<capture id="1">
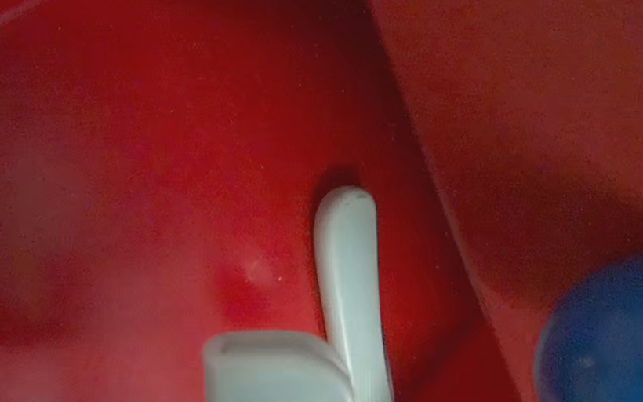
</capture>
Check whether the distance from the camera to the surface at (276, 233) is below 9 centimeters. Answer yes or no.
No.
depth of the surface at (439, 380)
22.4 centimeters.
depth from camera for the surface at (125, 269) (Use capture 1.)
14.1 centimeters.
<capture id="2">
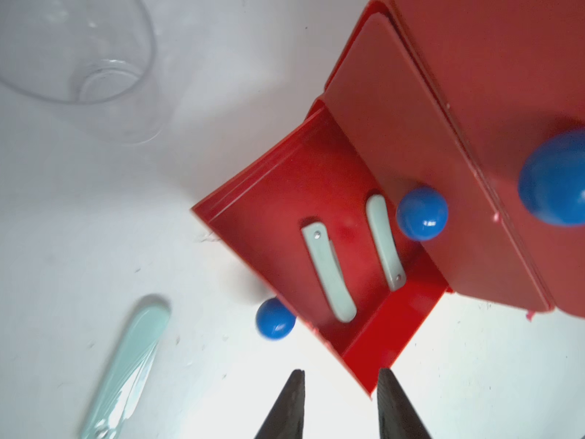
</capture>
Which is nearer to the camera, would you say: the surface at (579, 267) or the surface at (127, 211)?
The surface at (579, 267).
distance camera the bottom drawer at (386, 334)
22.2 centimeters.
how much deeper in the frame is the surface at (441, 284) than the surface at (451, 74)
12.0 centimeters.
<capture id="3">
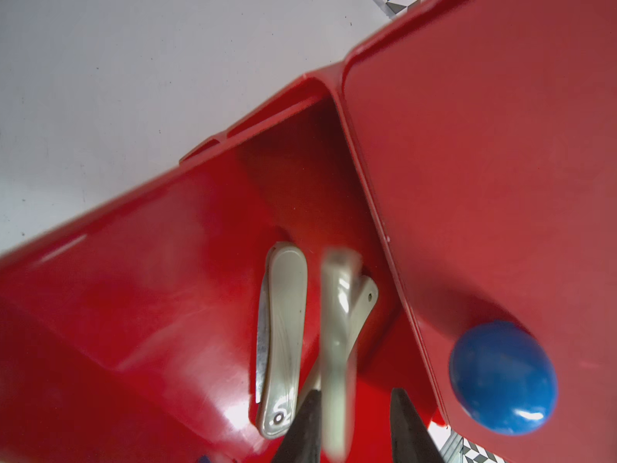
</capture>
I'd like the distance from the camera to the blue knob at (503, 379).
6.9 centimeters.
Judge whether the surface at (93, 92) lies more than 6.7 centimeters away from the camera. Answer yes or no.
Yes.
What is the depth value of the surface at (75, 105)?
15.4 centimeters.
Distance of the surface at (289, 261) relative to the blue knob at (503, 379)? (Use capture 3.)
11.5 centimeters.
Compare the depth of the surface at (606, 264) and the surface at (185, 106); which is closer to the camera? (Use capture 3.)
The surface at (606, 264).
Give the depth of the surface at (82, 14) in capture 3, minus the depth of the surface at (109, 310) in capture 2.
-3.9 centimeters.
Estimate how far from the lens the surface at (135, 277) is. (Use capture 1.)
14.3 centimeters.
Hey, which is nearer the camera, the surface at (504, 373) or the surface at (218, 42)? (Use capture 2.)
The surface at (218, 42).
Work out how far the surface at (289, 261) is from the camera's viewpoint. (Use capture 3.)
15.9 centimeters.
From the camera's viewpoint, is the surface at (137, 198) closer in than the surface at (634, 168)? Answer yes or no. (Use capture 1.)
No.
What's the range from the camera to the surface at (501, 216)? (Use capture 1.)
10.0 centimeters.
